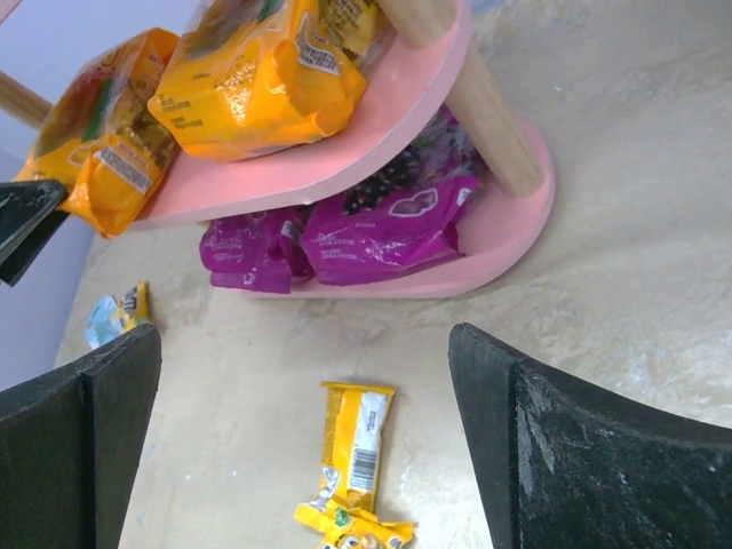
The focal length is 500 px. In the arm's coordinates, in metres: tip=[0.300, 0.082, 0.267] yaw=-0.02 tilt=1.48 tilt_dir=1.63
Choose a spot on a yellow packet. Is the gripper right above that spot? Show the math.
Yellow packet: at (262, 86)
Spot straight below the gripper: (557, 467)
Error right in the picture ≈ -0.022 m
Error up in the picture ≈ 0.130 m
Picture right, in the arm's axes = (cos(yaw), sin(yaw)) = (cos(-0.02), sin(-0.02)) = (1.000, -0.020)
Picture up, in the arm's axes = (-sin(yaw), cos(yaw)) = (0.020, 1.000)
Move = error right × picture right + error up × picture up = -0.022 × (1.000, -0.020) + 0.130 × (0.020, 1.000) = (-0.019, 0.130) m
Goal = tip + move = (0.300, 0.082) + (-0.019, 0.130) = (0.281, 0.212) m
Distance to move = √((-0.019)² + 0.130²) = 0.131 m
Lined up (within 0.02 m)? 0.131 ≥ 0.02, so no
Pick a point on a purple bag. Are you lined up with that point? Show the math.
Purple bag: at (366, 246)
Spot straight below the gripper: (557, 467)
Error right in the picture ≈ -0.072 m
Error up in the picture ≈ 0.155 m
Picture right, in the arm's axes = (cos(yaw), sin(yaw)) = (cos(-0.02), sin(-0.02)) = (1.000, -0.020)
Picture up, in the arm's axes = (-sin(yaw), cos(yaw)) = (0.020, 1.000)
Move = error right × picture right + error up × picture up = -0.072 × (1.000, -0.020) + 0.155 × (0.020, 1.000) = (-0.069, 0.156) m
Goal = tip + move = (0.300, 0.082) + (-0.069, 0.156) = (0.231, 0.238) m
Distance to move = √((-0.069)² + 0.156²) = 0.171 m
Lined up (within 0.02 m)? 0.171 ≥ 0.02, so no
